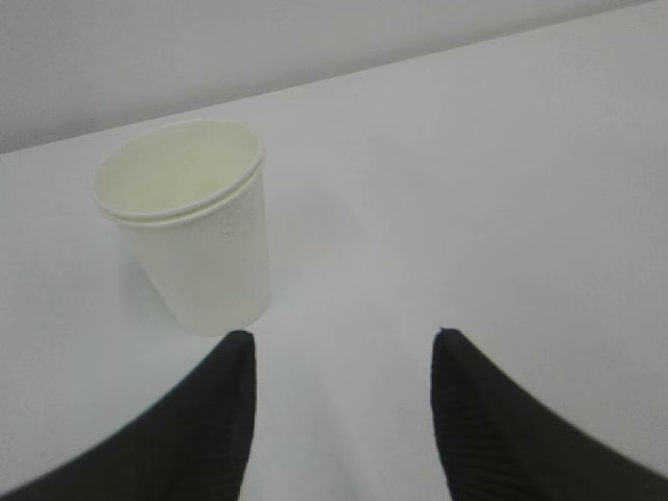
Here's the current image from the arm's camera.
<question>Depth estimate for the table at (501, 189), please. Reply in plain English.</question>
<answer>From the lens, the table at (501, 189) is about 0.320 meters away.</answer>
<question>I want to know how far the paper cup at (187, 223) is from the table at (501, 189). Reply in plain English.</question>
<answer>A string stretched from the paper cup at (187, 223) to the table at (501, 189) would measure 0.207 meters.</answer>
<question>distance from camera to the spot at pixel (642, 183)? Reply in plain English.</question>
<answer>The distance between the lens and the spot at pixel (642, 183) is 0.315 meters.</answer>
<question>I want to know how far the paper cup at (187, 223) is from the camera. Reply in plain English.</question>
<answer>In this image, the depth of the paper cup at (187, 223) is roughly 0.190 meters.</answer>
